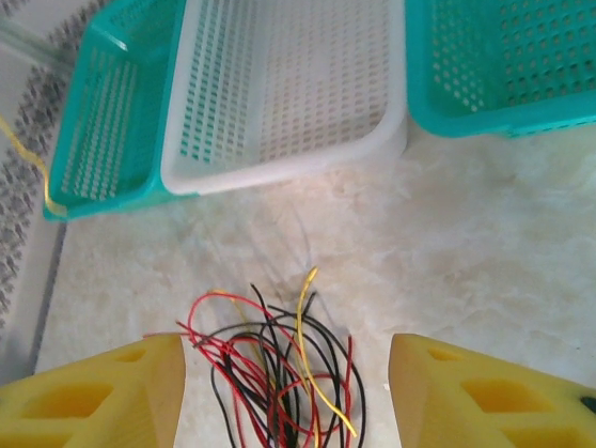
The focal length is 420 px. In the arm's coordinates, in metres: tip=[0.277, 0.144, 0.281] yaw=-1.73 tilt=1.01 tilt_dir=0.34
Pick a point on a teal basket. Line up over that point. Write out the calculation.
Teal basket: at (517, 15)
Spot straight below the gripper: (518, 361)
Error right in the picture ≈ 0.055 m
Error up in the picture ≈ 0.275 m
Picture right, in the arm's axes = (cos(yaw), sin(yaw)) = (cos(-1.73), sin(-1.73)) = (-0.159, -0.987)
Picture up, in the arm's axes = (-sin(yaw), cos(yaw)) = (0.987, -0.159)
Move = error right × picture right + error up × picture up = 0.055 × (-0.159, -0.987) + 0.275 × (0.987, -0.159) = (0.263, -0.098) m
New position = tip + move = (0.277, 0.144) + (0.263, -0.098) = (0.540, 0.046) m
Distance to move = √(0.263² + (-0.098)²) = 0.281 m
Already lined up (within 0.02 m)? 0.281 ≥ 0.02, so no
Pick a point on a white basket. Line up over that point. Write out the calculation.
White basket: at (289, 78)
Spot straight below the gripper: (518, 361)
Error right in the picture ≈ -0.183 m
Error up in the picture ≈ 0.317 m
Picture right, in the arm's axes = (cos(yaw), sin(yaw)) = (cos(-1.73), sin(-1.73)) = (-0.159, -0.987)
Picture up, in the arm's axes = (-sin(yaw), cos(yaw)) = (0.987, -0.159)
Move = error right × picture right + error up × picture up = -0.183 × (-0.159, -0.987) + 0.317 × (0.987, -0.159) = (0.342, 0.130) m
New position = tip + move = (0.277, 0.144) + (0.342, 0.130) = (0.619, 0.274) m
Distance to move = √(0.342² + 0.130²) = 0.366 m
Already lined up (within 0.02 m)? 0.366 ≥ 0.02, so no
